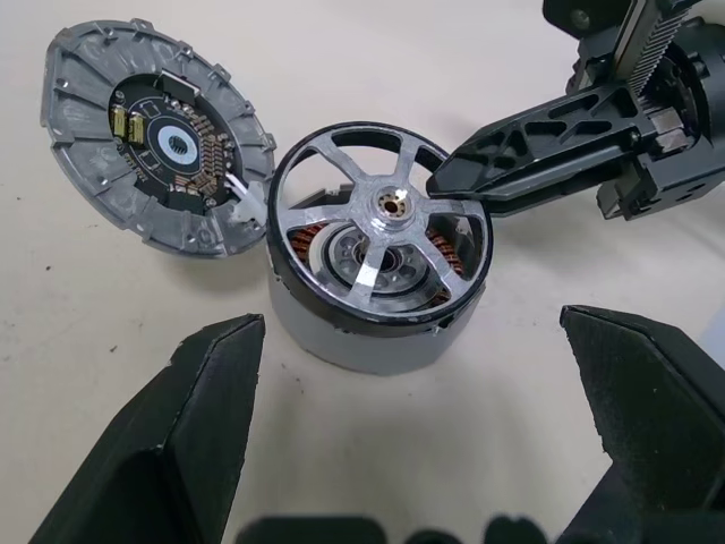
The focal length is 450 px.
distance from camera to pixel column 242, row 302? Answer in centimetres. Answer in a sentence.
Pixel column 242, row 302 is at a depth of 18.3 cm.
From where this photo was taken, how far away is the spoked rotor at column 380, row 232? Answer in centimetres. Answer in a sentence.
Looking through the camera, the spoked rotor at column 380, row 232 is about 14.5 cm away.
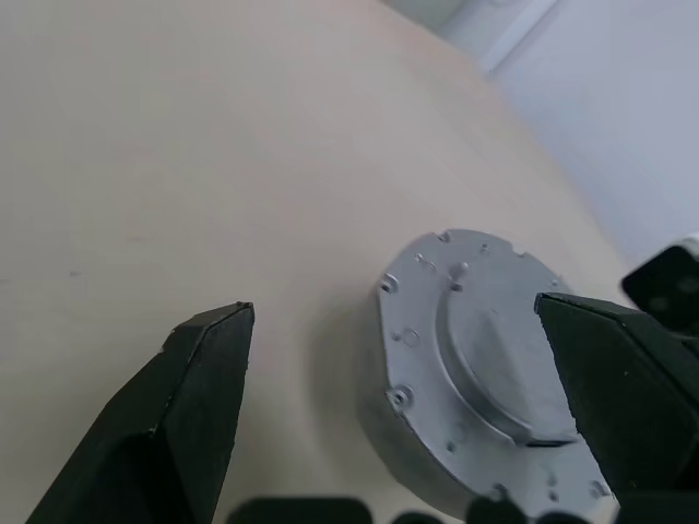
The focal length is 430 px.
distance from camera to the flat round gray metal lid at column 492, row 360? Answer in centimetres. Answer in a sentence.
The flat round gray metal lid at column 492, row 360 is at a depth of 11.0 cm.
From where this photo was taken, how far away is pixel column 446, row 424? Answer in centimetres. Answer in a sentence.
Looking through the camera, pixel column 446, row 424 is about 10.1 cm away.
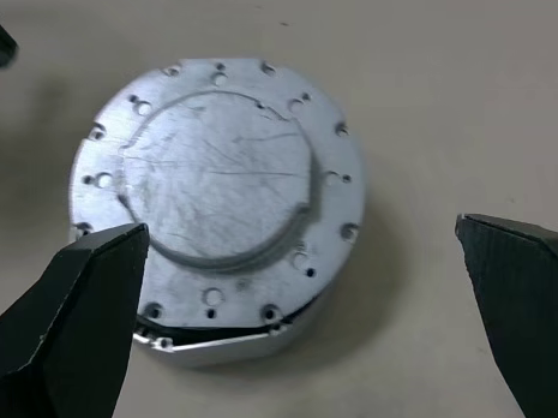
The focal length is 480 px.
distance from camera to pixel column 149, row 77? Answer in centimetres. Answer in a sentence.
Pixel column 149, row 77 is at a depth of 15.3 cm.
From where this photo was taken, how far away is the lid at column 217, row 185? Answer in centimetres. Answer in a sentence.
Looking through the camera, the lid at column 217, row 185 is about 13.6 cm away.
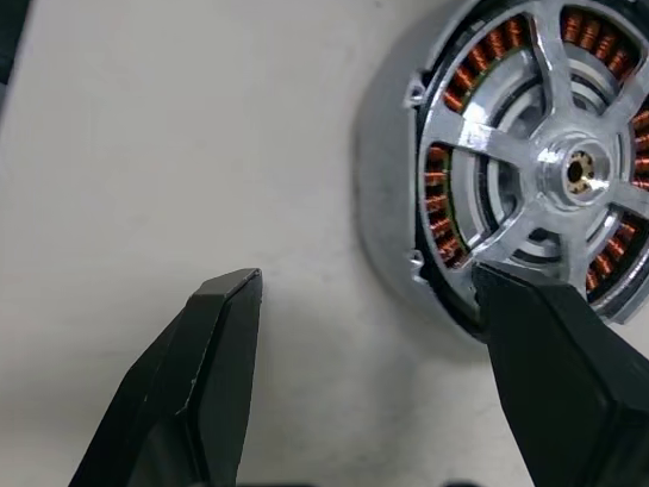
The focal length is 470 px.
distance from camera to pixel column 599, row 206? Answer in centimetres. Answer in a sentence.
Pixel column 599, row 206 is at a depth of 12.1 cm.
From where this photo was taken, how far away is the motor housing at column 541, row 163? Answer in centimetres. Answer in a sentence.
Looking through the camera, the motor housing at column 541, row 163 is about 11.2 cm away.
